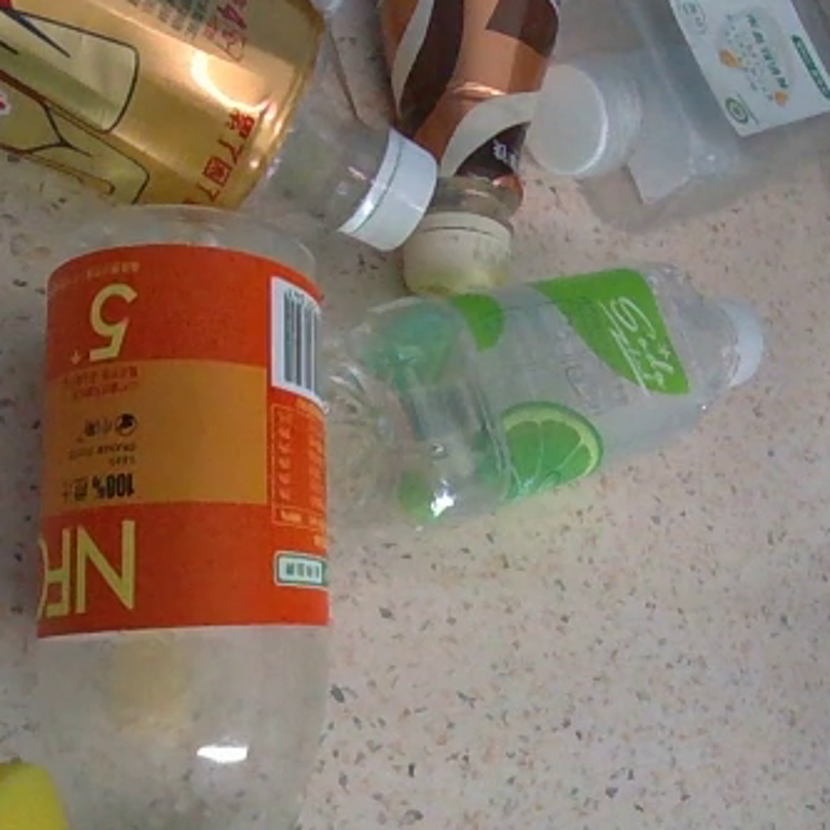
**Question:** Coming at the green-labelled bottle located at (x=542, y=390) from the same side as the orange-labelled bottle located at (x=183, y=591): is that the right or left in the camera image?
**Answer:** Left

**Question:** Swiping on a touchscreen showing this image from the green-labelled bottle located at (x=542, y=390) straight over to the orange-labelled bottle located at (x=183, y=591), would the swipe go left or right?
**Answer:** Left

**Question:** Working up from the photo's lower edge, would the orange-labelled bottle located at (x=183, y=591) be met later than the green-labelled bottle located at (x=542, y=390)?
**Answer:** No

